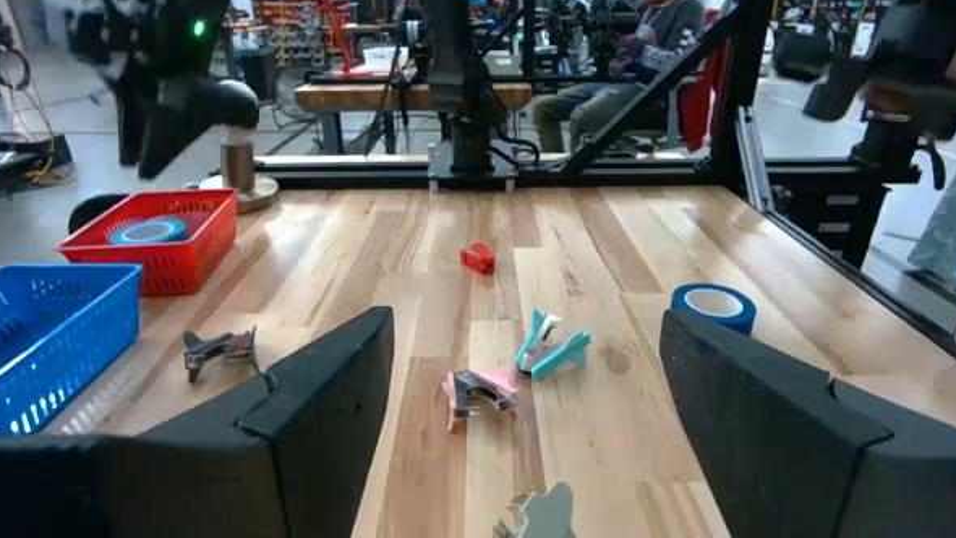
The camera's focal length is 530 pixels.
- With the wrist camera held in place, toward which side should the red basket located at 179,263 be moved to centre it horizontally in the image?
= right
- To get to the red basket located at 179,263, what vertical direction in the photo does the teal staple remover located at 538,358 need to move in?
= up
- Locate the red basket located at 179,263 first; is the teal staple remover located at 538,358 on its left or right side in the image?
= right
